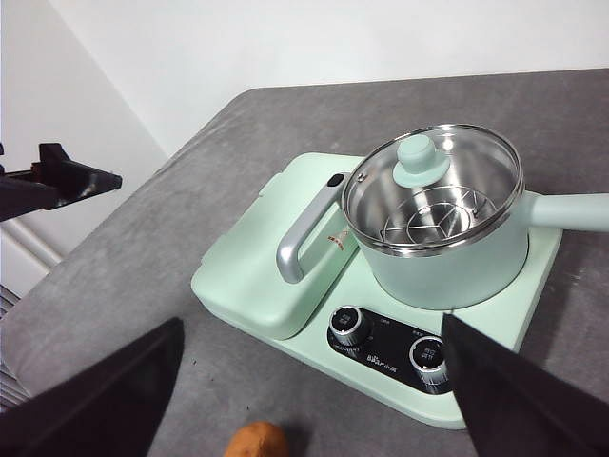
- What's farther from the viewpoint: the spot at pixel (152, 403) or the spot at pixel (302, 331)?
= spot at pixel (302, 331)
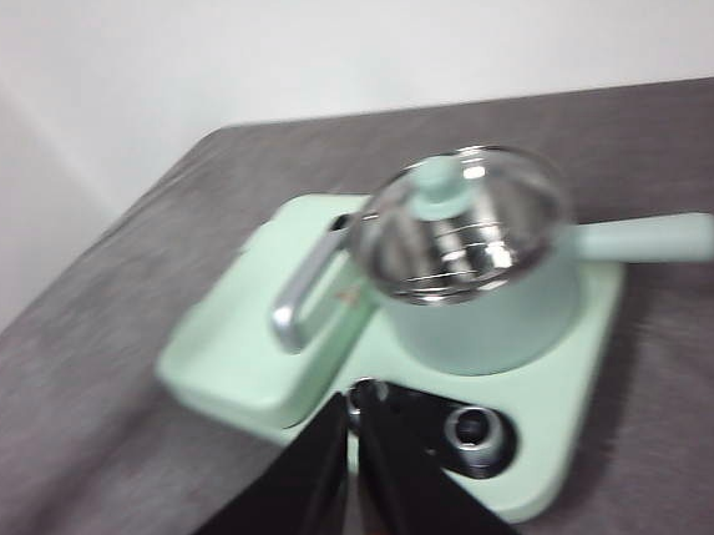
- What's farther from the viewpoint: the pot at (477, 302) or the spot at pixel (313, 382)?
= spot at pixel (313, 382)
